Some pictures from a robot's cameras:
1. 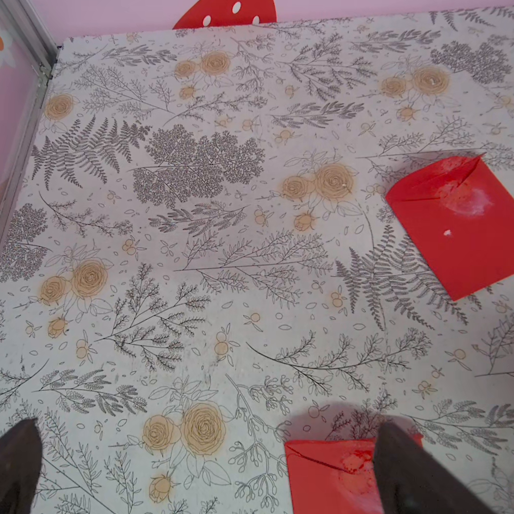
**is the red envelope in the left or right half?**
right

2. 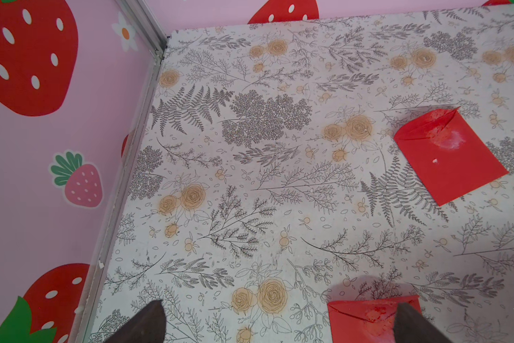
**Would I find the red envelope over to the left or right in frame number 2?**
right

